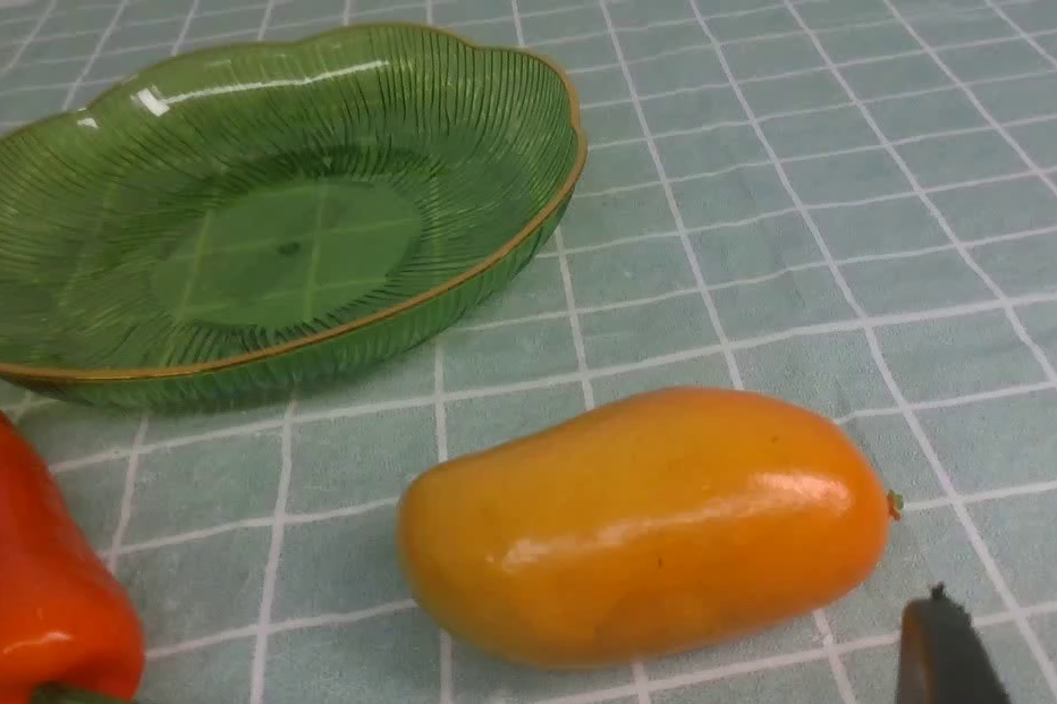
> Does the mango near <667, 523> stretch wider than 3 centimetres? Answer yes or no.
yes
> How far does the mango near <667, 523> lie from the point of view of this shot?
0.228 metres
